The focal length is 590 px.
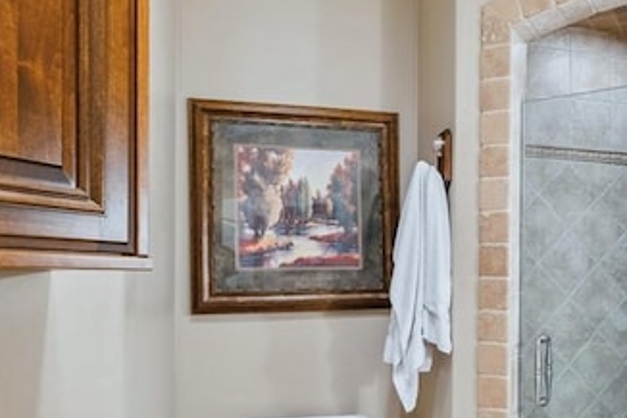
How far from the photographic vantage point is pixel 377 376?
2318mm

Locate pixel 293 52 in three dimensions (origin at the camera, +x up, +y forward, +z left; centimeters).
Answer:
(60, 245, 6)

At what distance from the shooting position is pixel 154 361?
1.87m

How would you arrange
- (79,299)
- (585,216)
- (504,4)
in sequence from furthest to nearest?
(585,216)
(504,4)
(79,299)

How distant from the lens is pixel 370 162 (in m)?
2.42

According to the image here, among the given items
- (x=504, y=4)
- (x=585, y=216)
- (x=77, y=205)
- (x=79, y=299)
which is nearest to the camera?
(x=77, y=205)

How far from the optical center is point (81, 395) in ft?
4.30

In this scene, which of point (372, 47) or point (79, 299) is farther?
point (372, 47)

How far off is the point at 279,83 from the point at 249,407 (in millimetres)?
1252

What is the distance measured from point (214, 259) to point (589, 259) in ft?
4.90

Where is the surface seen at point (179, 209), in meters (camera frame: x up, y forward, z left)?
(-0.01, 2.33, 0.47)

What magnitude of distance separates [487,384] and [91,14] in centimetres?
146

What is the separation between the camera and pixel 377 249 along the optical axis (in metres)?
2.38

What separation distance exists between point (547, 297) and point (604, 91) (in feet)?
2.95

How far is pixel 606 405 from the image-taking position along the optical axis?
2.27m

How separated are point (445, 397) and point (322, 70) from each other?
4.46ft

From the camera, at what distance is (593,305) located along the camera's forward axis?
88.5 inches

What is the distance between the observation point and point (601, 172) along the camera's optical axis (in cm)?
237

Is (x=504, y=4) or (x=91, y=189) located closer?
(x=91, y=189)

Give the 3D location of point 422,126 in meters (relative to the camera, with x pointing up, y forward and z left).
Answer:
(0.33, 2.38, -0.44)

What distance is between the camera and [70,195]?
90 cm

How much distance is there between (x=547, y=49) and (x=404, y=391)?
1.52 m

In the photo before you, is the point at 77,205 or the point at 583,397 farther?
the point at 583,397
